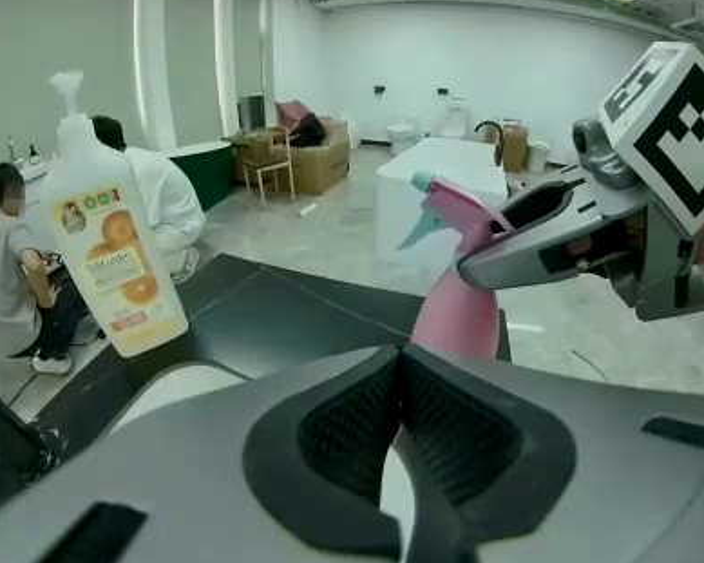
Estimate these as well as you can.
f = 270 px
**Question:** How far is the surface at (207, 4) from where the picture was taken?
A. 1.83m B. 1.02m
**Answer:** A.

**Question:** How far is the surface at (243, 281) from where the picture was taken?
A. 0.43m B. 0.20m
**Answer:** A.

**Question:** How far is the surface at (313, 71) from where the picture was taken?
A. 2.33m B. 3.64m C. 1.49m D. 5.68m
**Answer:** B.

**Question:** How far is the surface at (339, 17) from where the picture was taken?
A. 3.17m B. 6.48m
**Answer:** A.

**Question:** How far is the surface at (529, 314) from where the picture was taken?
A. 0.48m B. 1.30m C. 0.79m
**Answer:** B.

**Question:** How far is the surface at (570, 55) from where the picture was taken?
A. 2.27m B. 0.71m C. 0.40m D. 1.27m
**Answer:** A.

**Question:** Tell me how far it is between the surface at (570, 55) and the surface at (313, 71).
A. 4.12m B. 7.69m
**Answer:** A.

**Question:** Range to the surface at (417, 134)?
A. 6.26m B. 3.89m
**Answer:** B.

